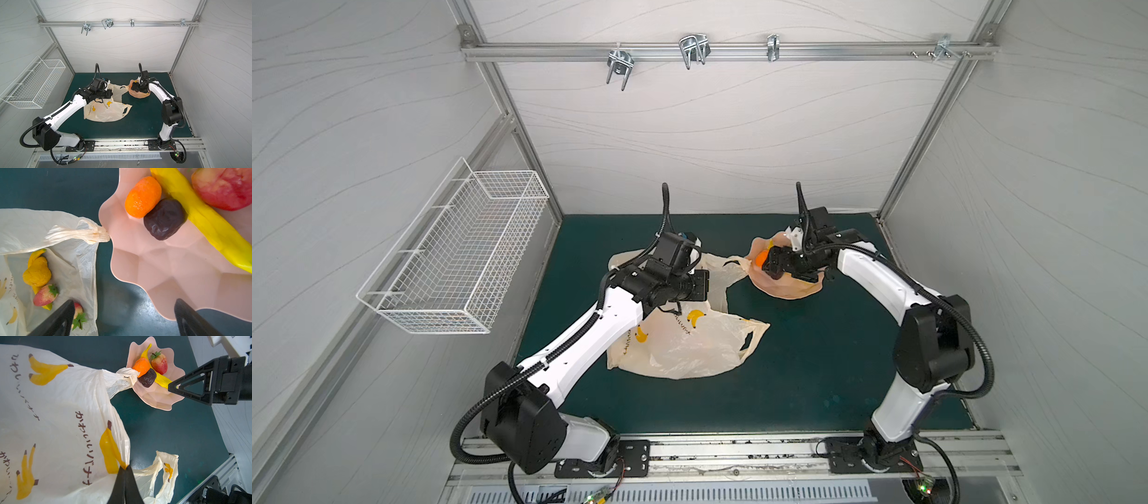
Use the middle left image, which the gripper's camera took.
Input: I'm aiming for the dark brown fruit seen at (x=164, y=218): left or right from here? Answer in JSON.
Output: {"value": "right"}
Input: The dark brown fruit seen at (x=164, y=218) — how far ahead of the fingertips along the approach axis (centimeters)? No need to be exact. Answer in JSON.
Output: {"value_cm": 9}
